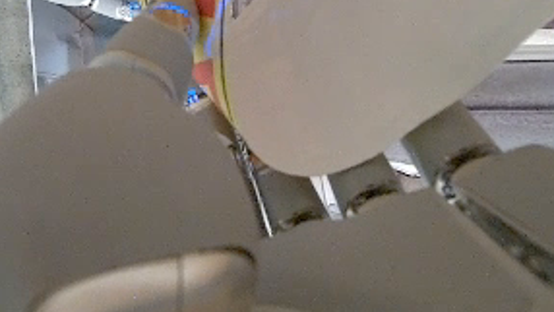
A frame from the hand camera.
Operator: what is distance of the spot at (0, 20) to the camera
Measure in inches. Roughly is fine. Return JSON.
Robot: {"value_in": 31}
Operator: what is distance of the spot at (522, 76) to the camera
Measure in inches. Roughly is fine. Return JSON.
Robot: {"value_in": 18}
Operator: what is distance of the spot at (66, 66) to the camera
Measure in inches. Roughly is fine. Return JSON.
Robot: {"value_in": 33}
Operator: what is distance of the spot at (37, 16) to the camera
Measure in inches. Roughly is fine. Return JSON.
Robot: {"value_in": 29}
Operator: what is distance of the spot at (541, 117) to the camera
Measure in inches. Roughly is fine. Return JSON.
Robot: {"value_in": 19}
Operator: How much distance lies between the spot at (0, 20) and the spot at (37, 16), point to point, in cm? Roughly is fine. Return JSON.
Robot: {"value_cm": 11}
